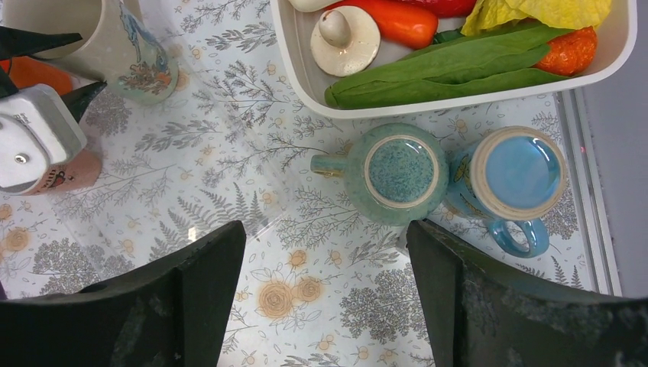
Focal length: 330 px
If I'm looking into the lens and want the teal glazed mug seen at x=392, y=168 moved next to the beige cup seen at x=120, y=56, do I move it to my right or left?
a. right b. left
a
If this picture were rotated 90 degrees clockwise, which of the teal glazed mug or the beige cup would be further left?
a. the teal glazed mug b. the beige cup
a
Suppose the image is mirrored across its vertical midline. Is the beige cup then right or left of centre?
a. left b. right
b
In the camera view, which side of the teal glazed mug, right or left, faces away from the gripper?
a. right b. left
a
